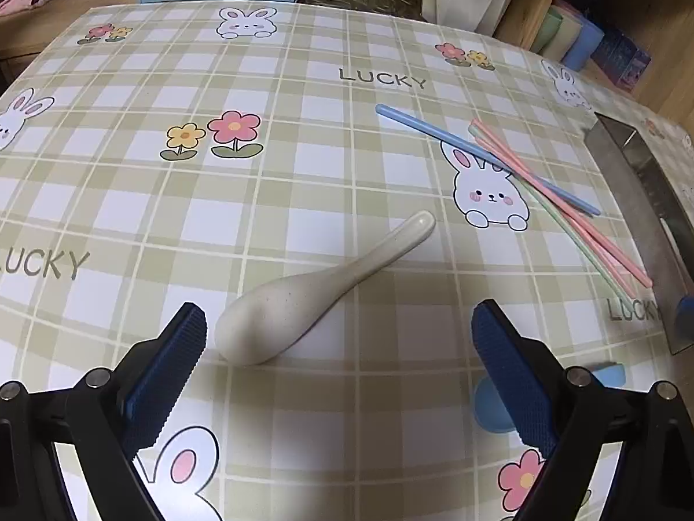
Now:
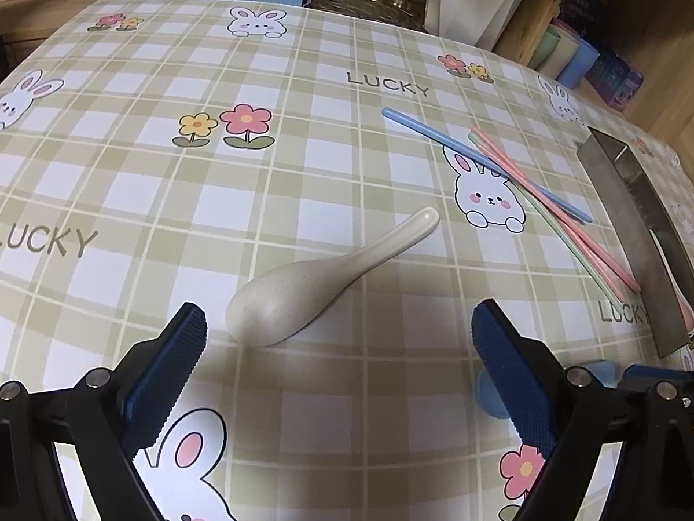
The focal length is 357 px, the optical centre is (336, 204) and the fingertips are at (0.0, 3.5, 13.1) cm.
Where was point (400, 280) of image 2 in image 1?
[394, 288]
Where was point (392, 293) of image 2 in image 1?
[387, 303]
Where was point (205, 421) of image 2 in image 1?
[198, 439]
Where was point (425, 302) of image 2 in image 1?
[421, 311]
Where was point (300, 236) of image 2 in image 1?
[290, 248]
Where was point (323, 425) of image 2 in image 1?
[315, 441]
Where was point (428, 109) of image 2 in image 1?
[425, 103]
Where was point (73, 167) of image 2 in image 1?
[65, 188]
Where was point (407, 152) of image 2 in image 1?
[403, 151]
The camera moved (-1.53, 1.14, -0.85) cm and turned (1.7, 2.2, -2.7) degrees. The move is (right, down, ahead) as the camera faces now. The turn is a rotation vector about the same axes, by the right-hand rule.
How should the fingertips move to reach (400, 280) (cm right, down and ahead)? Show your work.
Match in image 1: (394, 288)
Lens distortion: small
Corrected for the turn = (394, 288) rotated by (-1.7, -2.2, 2.7) degrees = (376, 301)
Disparity in x = 376 - 400 = -24 px
Pixels from centre = 376 - 336 = 40 px
Depth = (focal length * move right - pixels from centre * move ahead) / disparity = (357 * (-1.53) - 40 * (-0.85)) / (-24) = (-546.21 - (-34)) / (-24) = -512.21 / (-24) = 21.3 cm
Right of the camera = (x - centre x) * depth / focal length = (400 - 336) * 21.3 / 357 = 3.8 cm
Down from the camera = (y - centre y) * depth / focal length = (280 - 204) * 21.3 / 357 = 4.5 cm
From the fingertips = (right, down, depth) - fingertips = (3.8, 4.5, 21.3) - (0.0, 3.5, 13.1) = (3.8, 1.0, 8.2) cm
Between the fingers? no
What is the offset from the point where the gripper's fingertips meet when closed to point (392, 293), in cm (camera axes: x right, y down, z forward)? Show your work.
Match in image 1: (387, 303)
Lens distortion: small
Corrected for the turn = (387, 303) rotated by (-1.7, -2.2, 2.7) degrees = (368, 316)
Disparity in x = 368 - 392 = -24 px
Pixels from centre = 368 - 336 = 32 px
Depth = (focal length * move right - pixels from centre * move ahead) / disparity = (357 * (-1.53) - 32 * (-0.85)) / (-24) = (-546.21 - (-27.2)) / (-24) = -519.01 / (-24) = 21.6 cm
Right of the camera ~ 3.5 cm
Down from the camera ~ 5.5 cm
From the fingertips = (right, down, depth) - fingertips = (3.5, 5.5, 21.6) - (0.0, 3.5, 13.1) = (3.5, 2.0, 8.5) cm
Between the fingers? no
